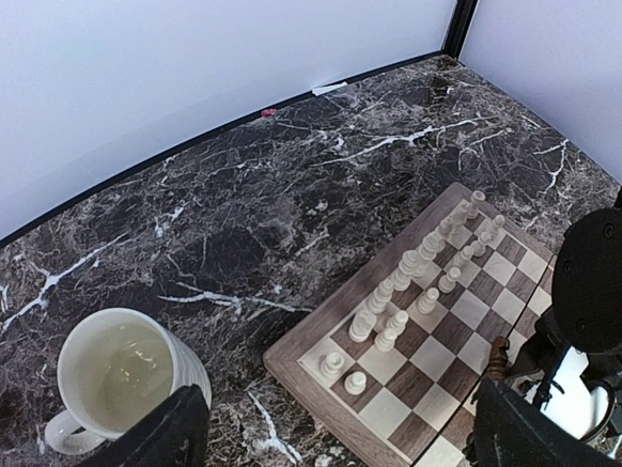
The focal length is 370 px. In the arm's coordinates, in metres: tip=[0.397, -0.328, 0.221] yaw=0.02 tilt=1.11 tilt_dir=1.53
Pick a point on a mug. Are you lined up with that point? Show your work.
Mug: at (122, 362)
Going straight down, the gripper lands at: (310, 446)
Error right in the picture ≈ -0.158 m
Error up in the picture ≈ 0.050 m
Picture right, in the arm's axes = (cos(yaw), sin(yaw)) = (cos(0.02), sin(0.02)) = (1.000, 0.020)
Picture up, in the arm's axes = (-sin(yaw), cos(yaw)) = (-0.020, 1.000)
Move = error right × picture right + error up × picture up = -0.158 × (1.000, 0.020) + 0.050 × (-0.020, 1.000) = (-0.159, 0.047) m
Target = tip + move = (0.397, -0.328) + (-0.159, 0.047) = (0.238, -0.281) m
Distance to move = √((-0.159)² + 0.047²) = 0.166 m
Lined up (within 0.02 m)? 0.166 ≥ 0.02, so no
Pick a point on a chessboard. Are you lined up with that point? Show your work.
Chessboard: at (411, 418)
Going straight down, the gripper lands at: (310, 446)
Error right in the picture ≈ 0.077 m
Error up in the picture ≈ 0.019 m
Picture right, in the arm's axes = (cos(yaw), sin(yaw)) = (cos(0.02), sin(0.02)) = (1.000, 0.020)
Picture up, in the arm's axes = (-sin(yaw), cos(yaw)) = (-0.020, 1.000)
Move = error right × picture right + error up × picture up = 0.077 × (1.000, 0.020) + 0.019 × (-0.020, 1.000) = (0.077, 0.021) m
Target = tip + move = (0.397, -0.328) + (0.077, 0.021) = (0.474, -0.307) m
Distance to move = √(0.077² + 0.021²) = 0.080 m
Lined up (within 0.02 m)? 0.080 ≥ 0.02, so no
